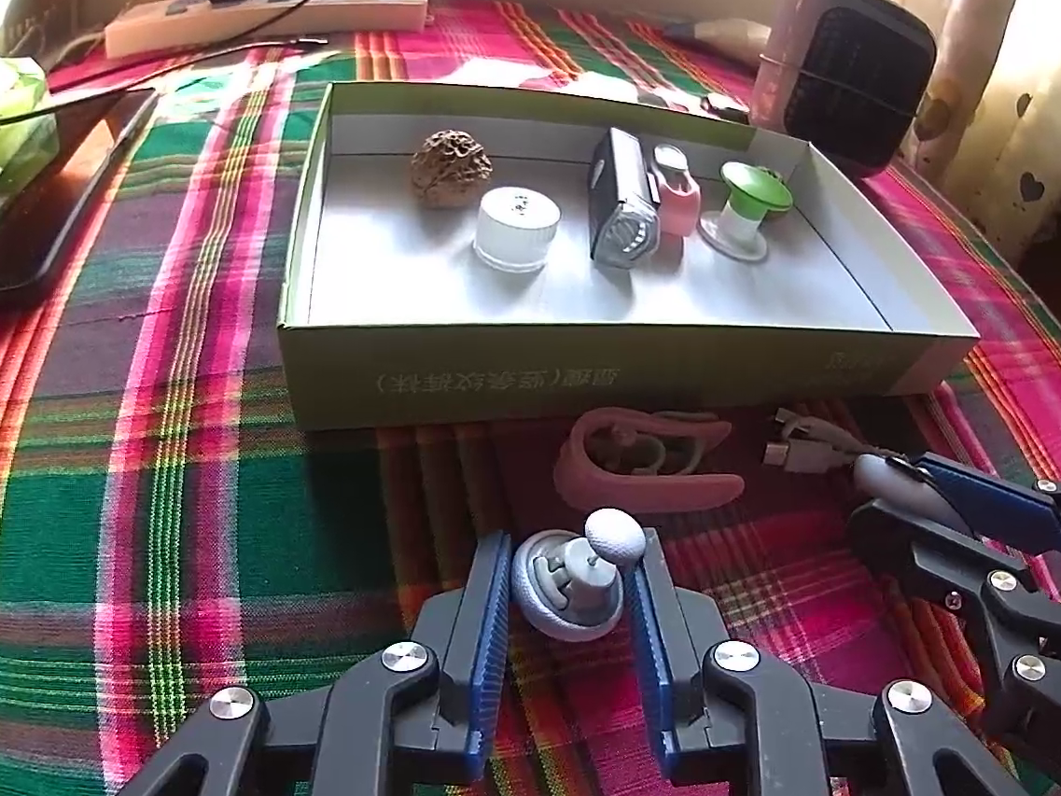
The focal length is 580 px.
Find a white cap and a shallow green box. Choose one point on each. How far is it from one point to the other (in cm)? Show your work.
White cap: at (516, 227), depth ~ 17.8 cm
Shallow green box: at (615, 378), depth ~ 14.7 cm
Offset across the image ~ 5.7 cm
Depth offset = 17.8 - 14.7 = 3.1 cm
Distance = sqrt(offset across the image**2 + depth offset**2) = sqrt(5.7**2 + 3.1**2) = 6.5 cm
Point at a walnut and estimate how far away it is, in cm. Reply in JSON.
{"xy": [451, 166], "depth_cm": 18.7}
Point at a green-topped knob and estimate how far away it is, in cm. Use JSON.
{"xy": [748, 203], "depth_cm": 21.8}
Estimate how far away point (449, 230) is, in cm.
19.7
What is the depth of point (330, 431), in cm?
13.9
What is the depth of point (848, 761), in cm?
6.2
